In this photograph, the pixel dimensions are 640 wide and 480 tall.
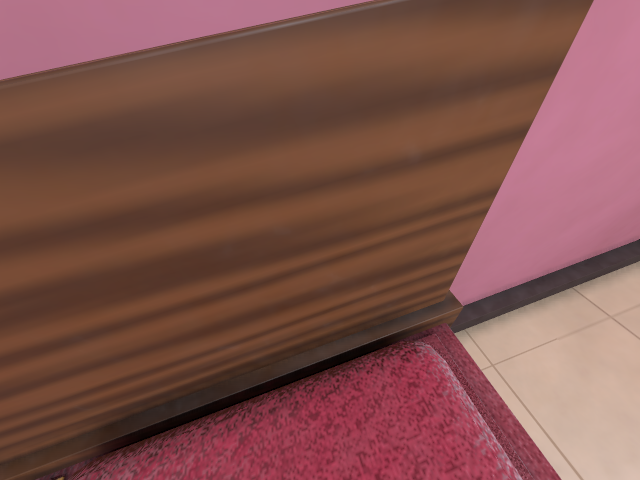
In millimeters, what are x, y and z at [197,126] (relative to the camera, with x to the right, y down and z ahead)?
(-60, -55, 109)

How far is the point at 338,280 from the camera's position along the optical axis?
23.4cm

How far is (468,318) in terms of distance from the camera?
73.6 cm

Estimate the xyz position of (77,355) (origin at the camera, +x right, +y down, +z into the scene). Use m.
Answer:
(-0.210, 0.100, 0.195)

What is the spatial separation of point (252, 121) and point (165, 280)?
132 millimetres

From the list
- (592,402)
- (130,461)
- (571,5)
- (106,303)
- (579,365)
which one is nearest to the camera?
(571,5)

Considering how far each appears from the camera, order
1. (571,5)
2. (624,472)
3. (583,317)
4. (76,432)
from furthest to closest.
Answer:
(583,317) → (624,472) → (76,432) → (571,5)

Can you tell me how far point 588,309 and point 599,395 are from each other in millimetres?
288

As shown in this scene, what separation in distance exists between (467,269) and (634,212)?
1.828ft

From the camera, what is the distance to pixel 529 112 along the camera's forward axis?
0.528 ft

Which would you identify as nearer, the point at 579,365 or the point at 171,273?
the point at 171,273

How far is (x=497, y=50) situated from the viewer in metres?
0.126

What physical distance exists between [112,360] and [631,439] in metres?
1.101

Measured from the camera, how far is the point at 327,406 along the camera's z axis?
24.6cm

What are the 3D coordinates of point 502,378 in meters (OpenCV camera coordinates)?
(0.552, 0.419, 0.680)

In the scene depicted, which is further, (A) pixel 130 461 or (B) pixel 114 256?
(A) pixel 130 461

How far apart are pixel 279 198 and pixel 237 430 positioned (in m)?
0.262

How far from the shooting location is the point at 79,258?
13.7cm

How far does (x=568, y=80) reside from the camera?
0.946 ft

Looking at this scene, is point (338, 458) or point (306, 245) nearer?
point (306, 245)

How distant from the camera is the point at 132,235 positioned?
0.448ft

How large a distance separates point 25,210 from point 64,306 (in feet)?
0.270

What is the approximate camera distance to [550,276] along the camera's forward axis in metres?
0.793
